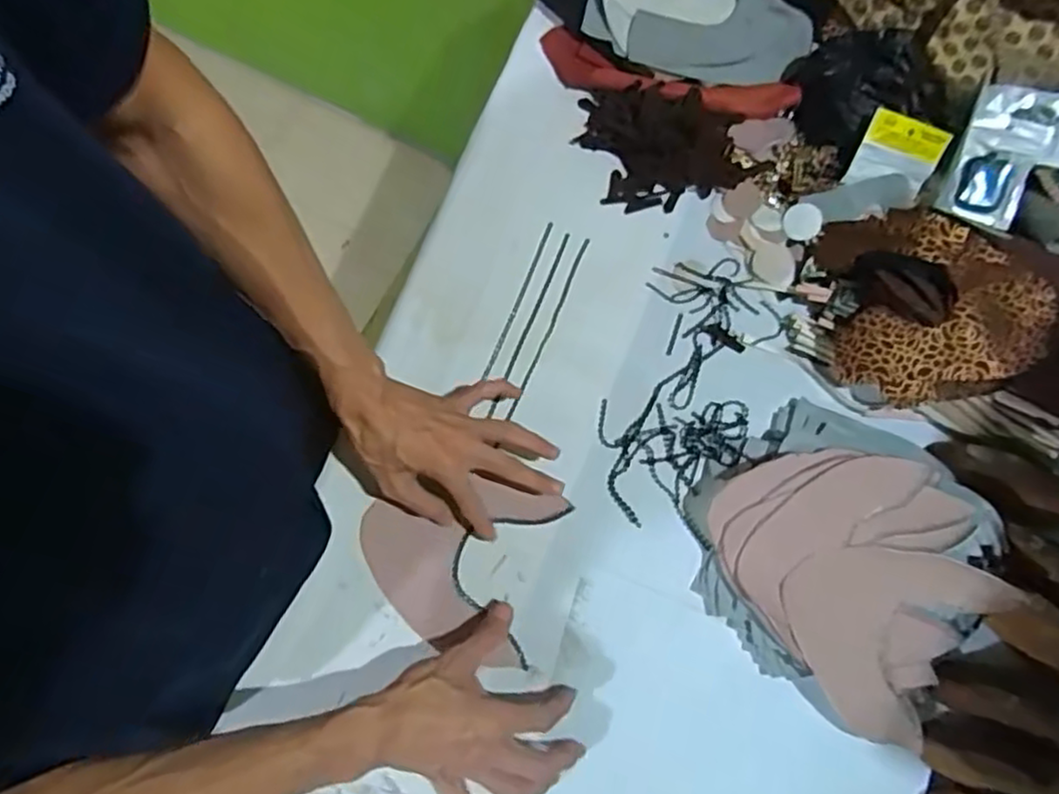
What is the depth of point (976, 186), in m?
0.668
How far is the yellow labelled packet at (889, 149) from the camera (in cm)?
64.2
